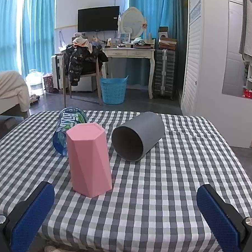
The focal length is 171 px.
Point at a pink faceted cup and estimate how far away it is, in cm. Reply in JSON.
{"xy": [89, 160], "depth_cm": 21.3}
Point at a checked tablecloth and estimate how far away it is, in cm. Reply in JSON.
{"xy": [154, 197], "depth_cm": 24.0}
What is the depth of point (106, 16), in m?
2.244
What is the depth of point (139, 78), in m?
2.629
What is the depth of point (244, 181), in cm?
25.6
